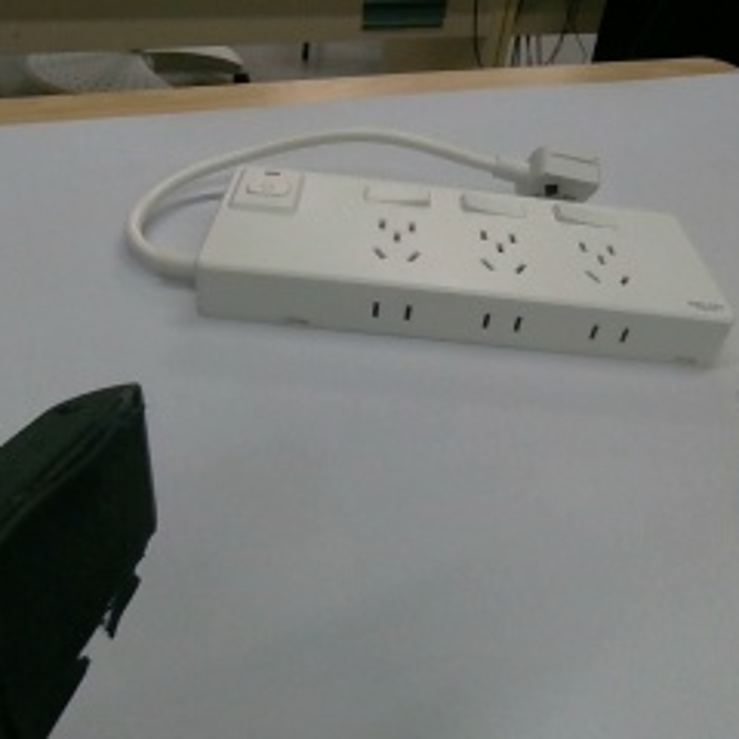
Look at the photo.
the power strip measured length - 211 millimeters
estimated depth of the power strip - 267 millimeters
